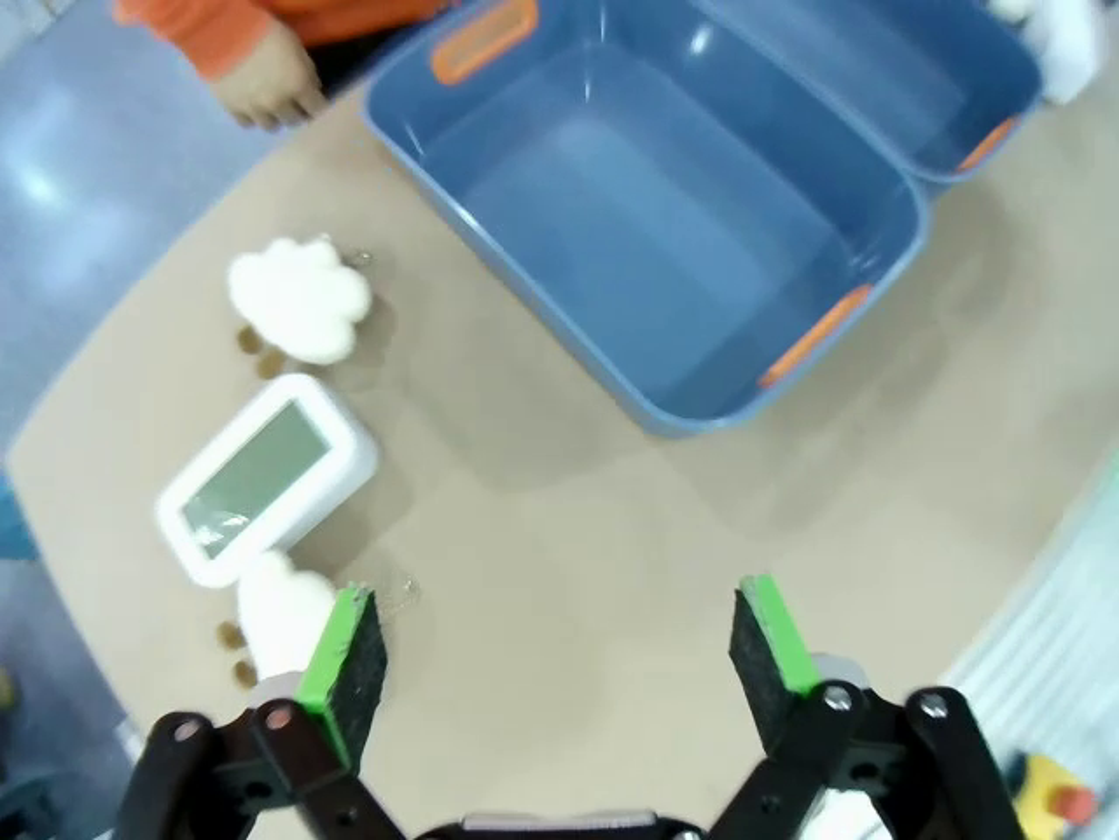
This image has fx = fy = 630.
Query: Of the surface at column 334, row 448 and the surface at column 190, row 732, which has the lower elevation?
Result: surface at column 334, row 448
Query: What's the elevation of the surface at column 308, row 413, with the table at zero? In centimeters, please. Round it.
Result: 4
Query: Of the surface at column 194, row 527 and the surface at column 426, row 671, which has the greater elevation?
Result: surface at column 194, row 527
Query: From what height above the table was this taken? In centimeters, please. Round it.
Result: 37
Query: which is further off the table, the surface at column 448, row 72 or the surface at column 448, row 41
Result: surface at column 448, row 41
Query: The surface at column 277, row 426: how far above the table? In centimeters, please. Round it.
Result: 4
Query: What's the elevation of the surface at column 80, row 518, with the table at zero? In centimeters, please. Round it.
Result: 0
